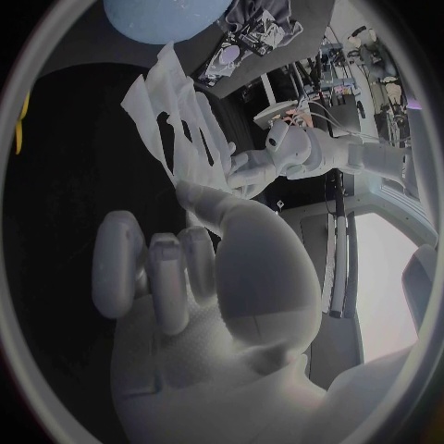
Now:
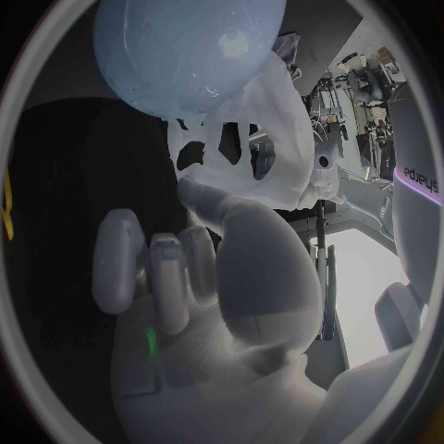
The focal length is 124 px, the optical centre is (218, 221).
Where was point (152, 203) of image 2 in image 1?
[161, 173]
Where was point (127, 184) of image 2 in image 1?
[135, 153]
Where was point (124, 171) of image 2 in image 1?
[133, 142]
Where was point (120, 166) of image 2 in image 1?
[129, 137]
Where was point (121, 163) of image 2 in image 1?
[130, 134]
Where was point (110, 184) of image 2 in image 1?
[119, 153]
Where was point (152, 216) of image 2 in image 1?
[161, 185]
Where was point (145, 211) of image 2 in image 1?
[154, 180]
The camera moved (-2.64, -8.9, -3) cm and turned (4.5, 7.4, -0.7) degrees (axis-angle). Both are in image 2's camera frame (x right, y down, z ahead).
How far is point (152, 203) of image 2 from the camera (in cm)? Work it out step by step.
Match in image 1: (161, 173)
Lens distortion: too large to triangulate
Estimated depth: about 60.8 cm
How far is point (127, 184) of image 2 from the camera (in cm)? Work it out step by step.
Match in image 1: (135, 153)
Lens distortion: too large to triangulate
Estimated depth: about 47.6 cm
